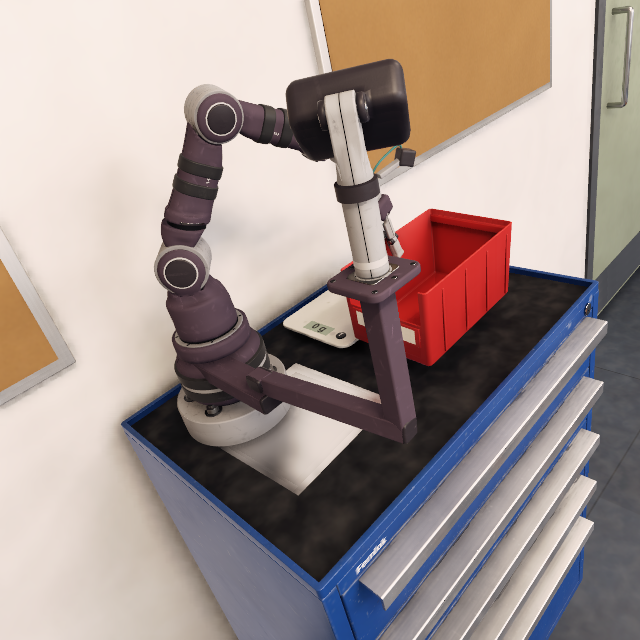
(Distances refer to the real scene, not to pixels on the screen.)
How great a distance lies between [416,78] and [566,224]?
1.037 meters

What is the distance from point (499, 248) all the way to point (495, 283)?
0.057m

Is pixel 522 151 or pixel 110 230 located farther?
pixel 522 151

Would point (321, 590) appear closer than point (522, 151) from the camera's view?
Yes

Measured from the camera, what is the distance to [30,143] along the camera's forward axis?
26.74 inches

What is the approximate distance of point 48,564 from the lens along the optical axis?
32.75 inches

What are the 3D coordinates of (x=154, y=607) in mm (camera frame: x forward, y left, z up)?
(1001, 311, -541)

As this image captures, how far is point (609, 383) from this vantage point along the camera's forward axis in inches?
79.89

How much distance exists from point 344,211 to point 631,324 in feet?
7.566

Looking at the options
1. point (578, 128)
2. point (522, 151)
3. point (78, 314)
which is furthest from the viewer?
point (578, 128)

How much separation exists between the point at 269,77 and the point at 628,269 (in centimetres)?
225.9

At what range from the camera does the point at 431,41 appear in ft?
3.745

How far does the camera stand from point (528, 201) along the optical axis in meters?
1.660

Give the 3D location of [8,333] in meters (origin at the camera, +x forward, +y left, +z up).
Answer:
(0.698, 0.409, -0.018)

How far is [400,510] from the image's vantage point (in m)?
0.607

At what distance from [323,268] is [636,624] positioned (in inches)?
46.46

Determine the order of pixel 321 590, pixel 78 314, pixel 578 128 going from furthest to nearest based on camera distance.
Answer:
pixel 578 128, pixel 78 314, pixel 321 590

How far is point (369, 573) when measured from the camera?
58.2 centimetres

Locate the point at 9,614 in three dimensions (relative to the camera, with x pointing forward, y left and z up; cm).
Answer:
(80.7, 47.1, -44.7)

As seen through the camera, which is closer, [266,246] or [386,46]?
[266,246]

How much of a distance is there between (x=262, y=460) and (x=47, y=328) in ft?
1.138

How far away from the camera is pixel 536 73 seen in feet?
4.848

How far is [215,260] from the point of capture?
91.3cm
